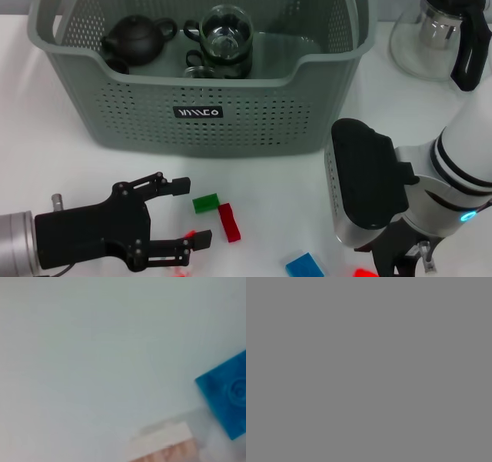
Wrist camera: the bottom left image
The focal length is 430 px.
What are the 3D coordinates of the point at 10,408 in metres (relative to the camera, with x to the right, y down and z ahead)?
(-0.053, 0.018, 0.203)

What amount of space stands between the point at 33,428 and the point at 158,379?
62mm

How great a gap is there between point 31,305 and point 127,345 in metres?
0.05

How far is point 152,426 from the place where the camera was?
0.645ft

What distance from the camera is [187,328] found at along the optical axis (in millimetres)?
201

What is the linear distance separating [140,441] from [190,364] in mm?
43

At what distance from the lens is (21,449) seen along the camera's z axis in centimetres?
20.0

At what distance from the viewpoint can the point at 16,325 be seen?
0.681ft

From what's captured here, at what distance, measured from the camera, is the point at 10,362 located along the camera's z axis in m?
0.20

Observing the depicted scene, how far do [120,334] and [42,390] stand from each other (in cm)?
4.5

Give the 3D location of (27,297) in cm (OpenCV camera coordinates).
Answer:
(-4.7, -3.5, 20.9)

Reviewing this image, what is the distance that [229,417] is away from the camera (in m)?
0.19

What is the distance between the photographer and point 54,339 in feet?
0.67

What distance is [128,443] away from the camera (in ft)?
0.63

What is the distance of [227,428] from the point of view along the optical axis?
0.18 m

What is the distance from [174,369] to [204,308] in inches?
1.29

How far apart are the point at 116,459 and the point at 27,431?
43mm

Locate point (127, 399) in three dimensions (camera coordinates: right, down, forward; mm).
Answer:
(2, 14, 199)
